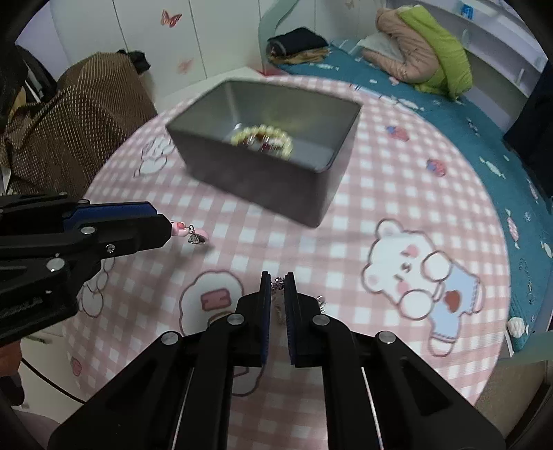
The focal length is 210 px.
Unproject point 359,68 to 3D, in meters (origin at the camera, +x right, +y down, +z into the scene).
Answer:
(0.486, -0.914, 0.925)

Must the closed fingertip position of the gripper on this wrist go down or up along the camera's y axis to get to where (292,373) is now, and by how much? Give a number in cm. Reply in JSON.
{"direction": "down", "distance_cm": 6.4}

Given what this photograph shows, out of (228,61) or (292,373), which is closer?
(292,373)

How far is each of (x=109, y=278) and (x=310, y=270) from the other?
0.193 m

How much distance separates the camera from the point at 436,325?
0.120m

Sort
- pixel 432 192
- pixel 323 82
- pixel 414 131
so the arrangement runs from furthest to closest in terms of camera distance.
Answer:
pixel 323 82, pixel 414 131, pixel 432 192

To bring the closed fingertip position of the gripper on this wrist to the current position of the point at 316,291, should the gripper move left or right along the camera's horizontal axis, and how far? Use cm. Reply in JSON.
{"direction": "right", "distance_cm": 2.8}

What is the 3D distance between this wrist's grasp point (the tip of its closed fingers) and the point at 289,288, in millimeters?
27

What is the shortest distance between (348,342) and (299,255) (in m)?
0.098

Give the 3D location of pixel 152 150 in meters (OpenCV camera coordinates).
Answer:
(-0.170, -0.102, 0.244)

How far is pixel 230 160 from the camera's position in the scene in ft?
0.480

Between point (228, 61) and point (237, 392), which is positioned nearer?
point (237, 392)

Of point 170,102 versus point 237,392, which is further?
point 170,102

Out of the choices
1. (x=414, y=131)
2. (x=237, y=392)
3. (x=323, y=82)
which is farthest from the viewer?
(x=323, y=82)

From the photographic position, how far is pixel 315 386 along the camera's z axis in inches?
4.46

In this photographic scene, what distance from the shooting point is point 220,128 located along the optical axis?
0.720 ft

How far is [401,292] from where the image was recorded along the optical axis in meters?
0.138

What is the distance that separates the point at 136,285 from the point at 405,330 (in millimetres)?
227

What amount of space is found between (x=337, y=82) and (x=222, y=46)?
112.1 centimetres

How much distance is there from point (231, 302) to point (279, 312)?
0.036 meters

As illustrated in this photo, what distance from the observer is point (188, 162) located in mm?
183

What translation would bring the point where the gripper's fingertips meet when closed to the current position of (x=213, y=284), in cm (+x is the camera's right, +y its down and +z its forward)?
(-5.0, 0.9, 2.6)

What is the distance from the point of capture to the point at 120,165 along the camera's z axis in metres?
0.241

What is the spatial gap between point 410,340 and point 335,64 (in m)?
1.321

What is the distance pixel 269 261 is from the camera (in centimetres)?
16.0

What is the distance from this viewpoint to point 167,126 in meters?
0.153

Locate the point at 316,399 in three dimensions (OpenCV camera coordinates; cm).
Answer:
(2.7, 11.9, 10.8)
